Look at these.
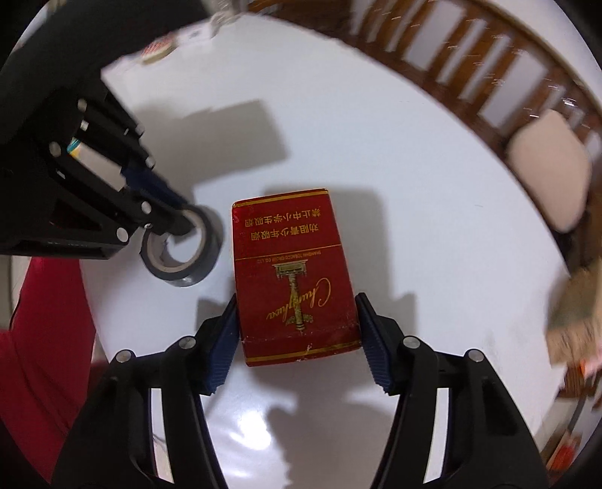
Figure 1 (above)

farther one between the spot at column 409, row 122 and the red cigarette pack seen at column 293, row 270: The spot at column 409, row 122
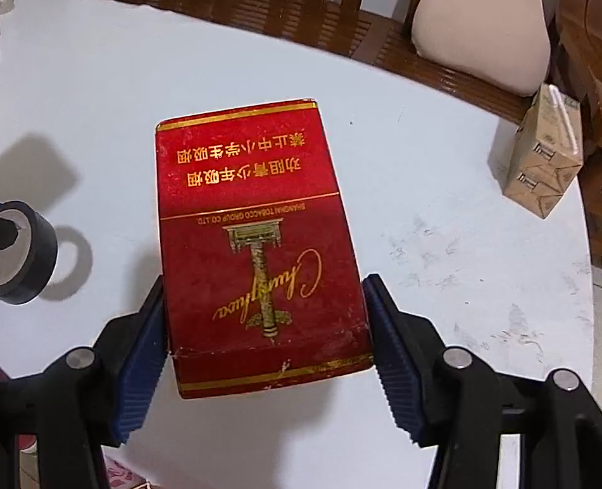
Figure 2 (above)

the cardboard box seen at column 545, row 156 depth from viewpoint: 0.292 meters
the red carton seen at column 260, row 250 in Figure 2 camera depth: 0.106 meters
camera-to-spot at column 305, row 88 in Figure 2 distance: 0.405 meters
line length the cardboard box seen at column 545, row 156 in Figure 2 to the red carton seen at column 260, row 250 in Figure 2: 0.306 meters
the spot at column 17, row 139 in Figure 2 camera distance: 0.306 meters
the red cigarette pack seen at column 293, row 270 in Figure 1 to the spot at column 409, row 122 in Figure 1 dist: 0.235 meters
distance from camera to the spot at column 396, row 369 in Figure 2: 0.087 meters
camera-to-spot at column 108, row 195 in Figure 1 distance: 0.081 meters
